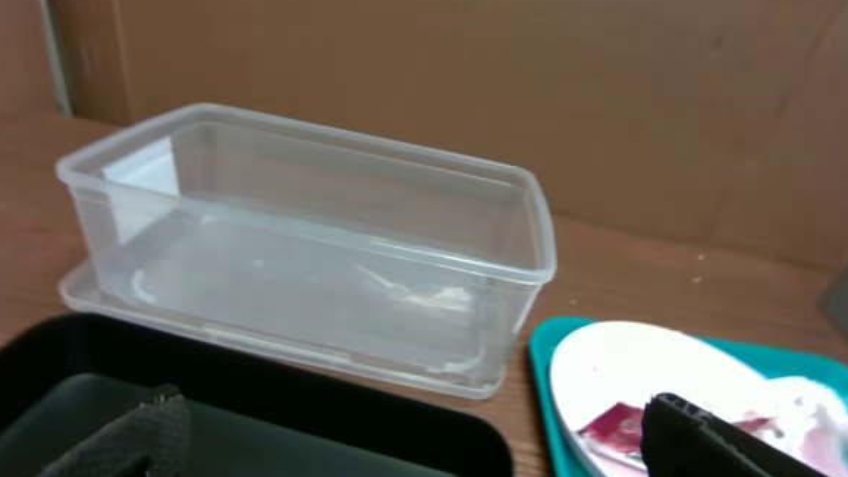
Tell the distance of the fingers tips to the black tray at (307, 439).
Around 8.0 inches.
